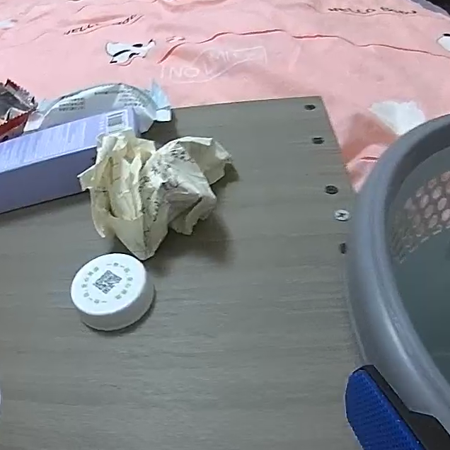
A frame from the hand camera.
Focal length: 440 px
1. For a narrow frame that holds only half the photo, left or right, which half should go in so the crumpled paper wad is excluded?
right
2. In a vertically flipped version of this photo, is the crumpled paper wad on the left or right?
left
